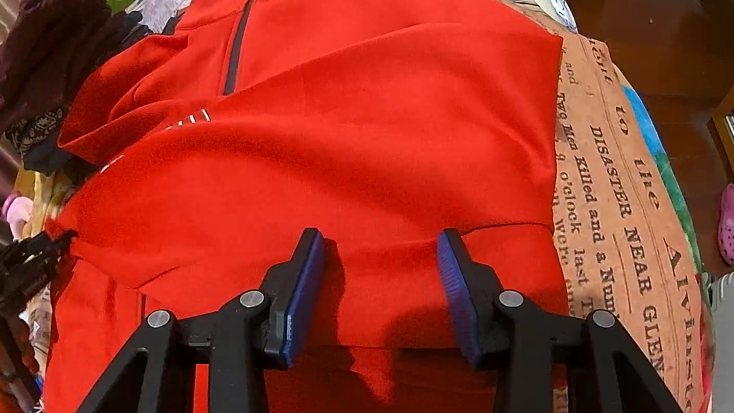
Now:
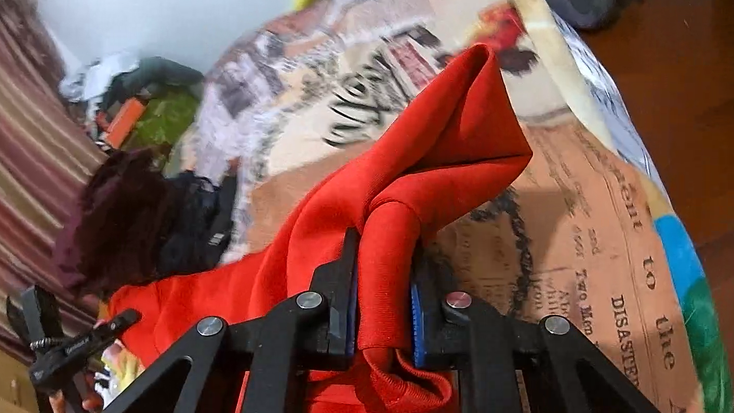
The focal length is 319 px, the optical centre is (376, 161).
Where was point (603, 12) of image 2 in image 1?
out of view
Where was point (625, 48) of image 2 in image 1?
[586, 19]
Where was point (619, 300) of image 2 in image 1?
[599, 129]
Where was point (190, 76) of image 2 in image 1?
out of view
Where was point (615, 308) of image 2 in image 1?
[596, 134]
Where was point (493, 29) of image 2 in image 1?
out of view
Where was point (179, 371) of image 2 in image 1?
on the gripper
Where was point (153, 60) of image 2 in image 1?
out of view
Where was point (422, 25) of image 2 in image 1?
out of view
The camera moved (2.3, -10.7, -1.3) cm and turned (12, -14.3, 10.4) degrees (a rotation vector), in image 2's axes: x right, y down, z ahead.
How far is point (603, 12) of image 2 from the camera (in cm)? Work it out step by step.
Match in image 1: out of view, so can't triangulate
Estimated depth ≈ 89.6 cm
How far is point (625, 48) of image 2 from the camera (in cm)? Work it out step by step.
Match in image 1: (586, 19)
Lens distortion: too large to triangulate
Estimated depth ≈ 86.6 cm
